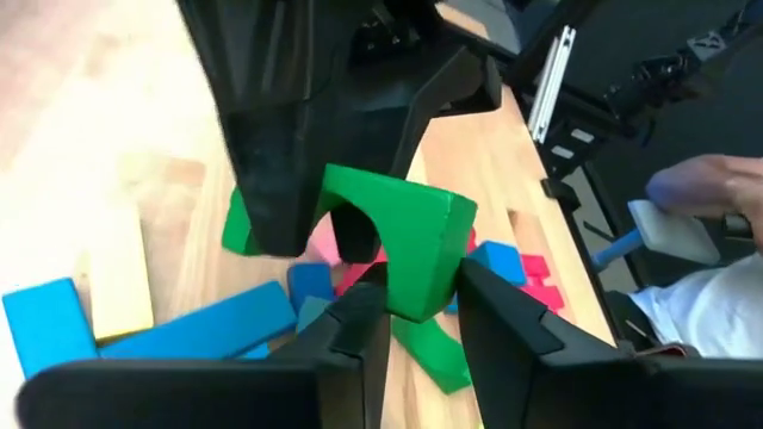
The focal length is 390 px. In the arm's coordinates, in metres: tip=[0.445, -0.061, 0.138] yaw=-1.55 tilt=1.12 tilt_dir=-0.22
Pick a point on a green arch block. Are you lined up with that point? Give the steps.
Green arch block: pixel (411, 232)
Where the gripper would land if lowered straight down: (420, 286)
Error right in the image ~ -0.017 m
Error up in the image ~ -0.005 m, ignoring height (the point only appears above the landing spot because of the viewpoint)
Image right, in the arm's axes = (cos(yaw), sin(yaw)) = (cos(-1.55), sin(-1.55)) = (0.021, -1.000)
Image up, in the arm's axes = (-sin(yaw), cos(yaw)) = (1.000, 0.021)
Move = error right * image right + error up * image up = -0.017 * (0.021, -1.000) + (-0.005) * (1.000, 0.021) = (-0.005, 0.017) m
New position = tip + move = (0.445, -0.061) + (-0.005, 0.017) = (0.440, -0.044) m
Distance to move = sqrt((-0.005)**2 + 0.017**2) = 0.018 m
Lined up (within 0.02 m)? 0.018 < 0.02, so yes
